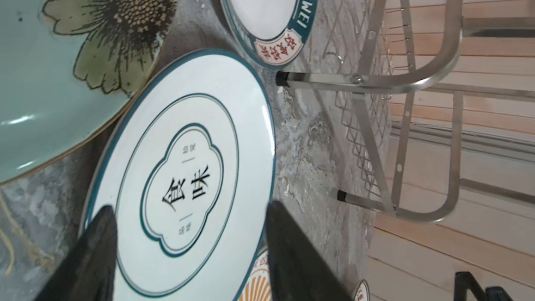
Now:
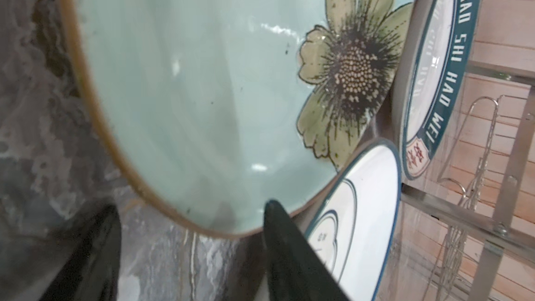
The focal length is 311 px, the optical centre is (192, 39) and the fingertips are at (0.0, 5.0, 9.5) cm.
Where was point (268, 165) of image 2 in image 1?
[39, 113]
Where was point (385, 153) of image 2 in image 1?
[215, 60]
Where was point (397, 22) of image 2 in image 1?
out of view
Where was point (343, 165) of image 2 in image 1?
[138, 89]
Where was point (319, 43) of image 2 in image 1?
out of view
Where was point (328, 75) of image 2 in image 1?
[103, 19]
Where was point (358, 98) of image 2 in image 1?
[147, 26]
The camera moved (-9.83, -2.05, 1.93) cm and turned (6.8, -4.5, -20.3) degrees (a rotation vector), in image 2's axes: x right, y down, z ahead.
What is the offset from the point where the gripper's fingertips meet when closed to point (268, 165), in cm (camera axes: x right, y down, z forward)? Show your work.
Same point in image 1: (39, 113)
Lens distortion: small
With the camera's turn undone = (39, 113) rotated by (-6.8, 4.5, 20.3) degrees = (42, 95)
Disparity in x = 42 - 268 = -226 px
Pixels from centre = 42 - 192 = -150 px
Depth = (focal length * move right - pixels from centre * move ahead) / disparity = (311 * (-9.83) - (-150) * 1.93) / (-226) = (-3057.13 - (-289.5)) / (-226) = -2767.63 / (-226) = 12.2 cm
Right of the camera: about 3.0 cm
Down from the camera: about 4.6 cm
From the fingertips = (right, down, depth) - fingertips = (3.0, 4.6, 12.2) - (0.0, 5.0, 9.5) = (3.0, -0.4, 2.7) cm
Would the fingertips close on that exact spot? no
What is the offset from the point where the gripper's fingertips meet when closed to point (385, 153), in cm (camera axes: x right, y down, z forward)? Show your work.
Same point in image 1: (215, 60)
Lens distortion: small
With the camera's turn undone = (215, 60) rotated by (-6.8, 4.5, 20.3) degrees = (224, 108)
Disparity in x = 224 - 385 = -161 px
Pixels from centre = 224 - 192 = 32 px
Depth = (focal length * move right - pixels from centre * move ahead) / disparity = (311 * (-9.83) - 32 * 1.93) / (-161) = (-3057.13 - 61.76) / (-161) = -3118.89 / (-161) = 19.4 cm
Right of the camera: about 12.1 cm
Down from the camera: about 6.6 cm
From the fingertips = (right, down, depth) - fingertips = (12.1, 6.6, 19.4) - (0.0, 5.0, 9.5) = (12.1, 1.6, 9.9) cm
Would the fingertips close on that exact spot? no
